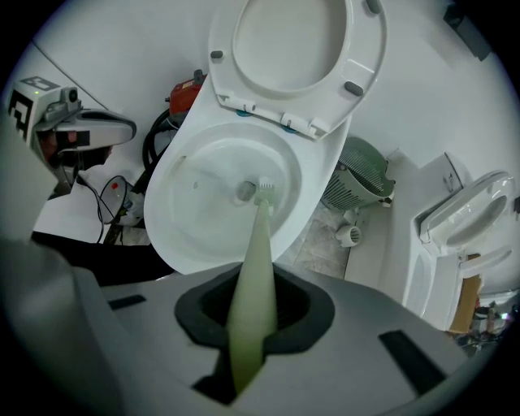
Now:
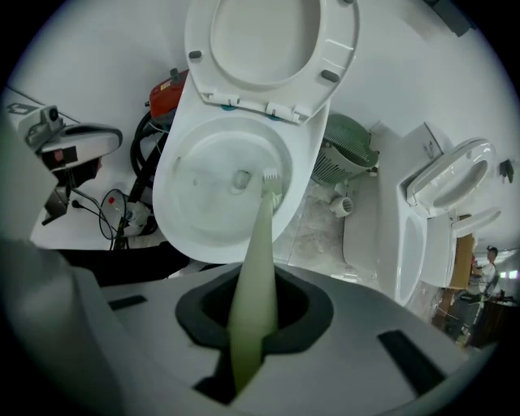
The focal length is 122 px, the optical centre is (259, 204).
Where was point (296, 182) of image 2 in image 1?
[303, 203]
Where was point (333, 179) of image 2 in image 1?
[344, 205]
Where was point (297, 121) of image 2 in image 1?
[313, 136]
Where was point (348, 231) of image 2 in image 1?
[352, 263]
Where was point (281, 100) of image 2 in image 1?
[298, 111]
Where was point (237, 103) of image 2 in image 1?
[252, 110]
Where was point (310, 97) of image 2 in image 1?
[330, 111]
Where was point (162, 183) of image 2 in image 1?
[159, 180]
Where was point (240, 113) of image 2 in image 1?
[254, 120]
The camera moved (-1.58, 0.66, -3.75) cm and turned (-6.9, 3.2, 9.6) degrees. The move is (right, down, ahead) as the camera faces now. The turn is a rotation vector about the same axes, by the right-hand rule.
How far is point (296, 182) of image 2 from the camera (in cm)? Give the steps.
Same point in image 1: (303, 203)
Lens distortion: small
Corrected for the turn = (303, 203) rotated by (6.9, -3.2, -9.6) degrees = (294, 182)
Parallax in x = 294 - 296 = -2 px, too small to triangulate
Depth ≈ 28.0 cm
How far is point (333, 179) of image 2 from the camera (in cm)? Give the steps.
Same point in image 1: (344, 205)
Lens distortion: too large to triangulate
Depth ≈ 62.4 cm
